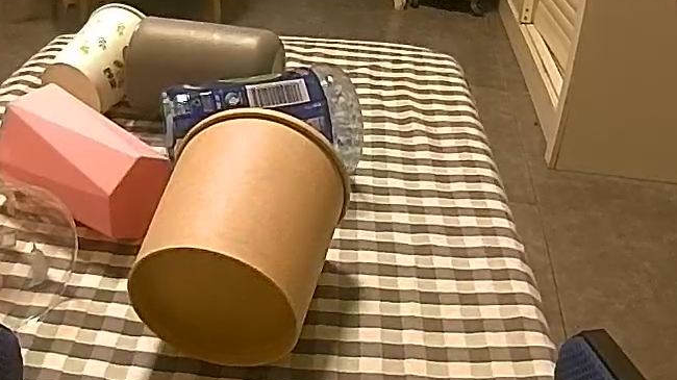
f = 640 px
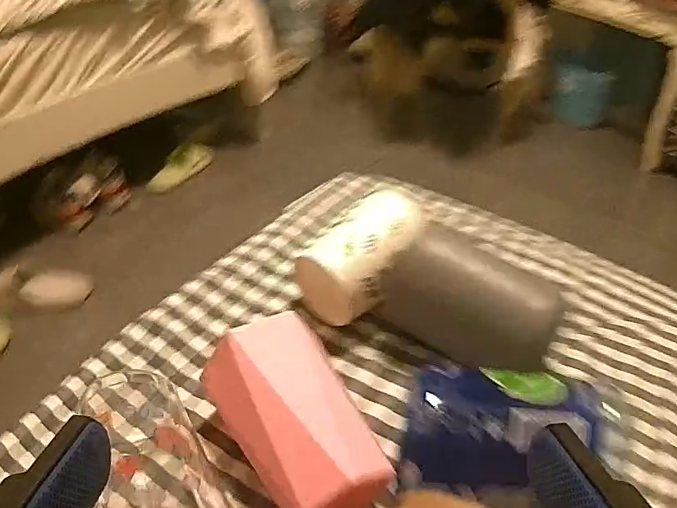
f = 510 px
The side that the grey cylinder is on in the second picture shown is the right.
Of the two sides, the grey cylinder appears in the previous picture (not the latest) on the left.
